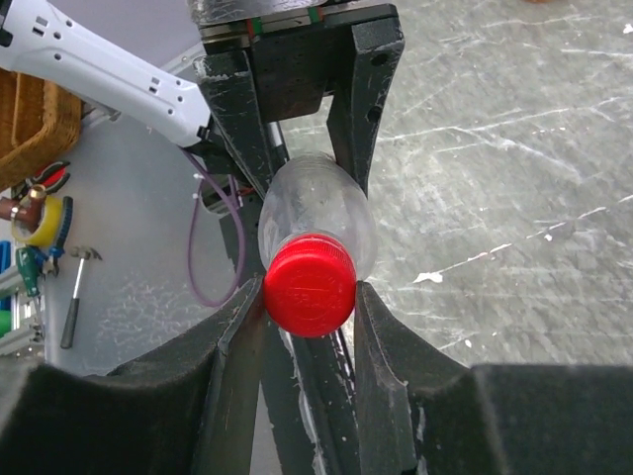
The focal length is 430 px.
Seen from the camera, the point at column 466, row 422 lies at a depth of 37 mm.
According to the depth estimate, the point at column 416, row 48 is 579 mm from the camera.
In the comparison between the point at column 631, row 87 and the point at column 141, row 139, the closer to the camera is the point at column 631, row 87.
